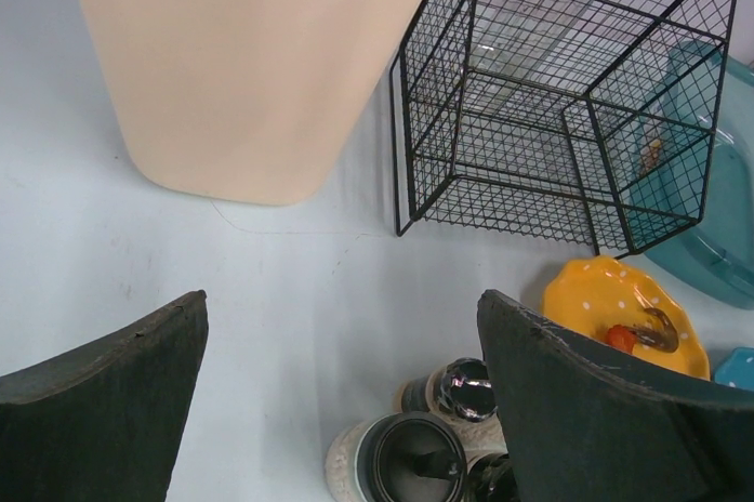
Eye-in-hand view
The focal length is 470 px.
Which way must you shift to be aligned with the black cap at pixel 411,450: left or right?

right

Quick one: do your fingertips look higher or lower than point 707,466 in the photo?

higher

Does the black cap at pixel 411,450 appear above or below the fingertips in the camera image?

below

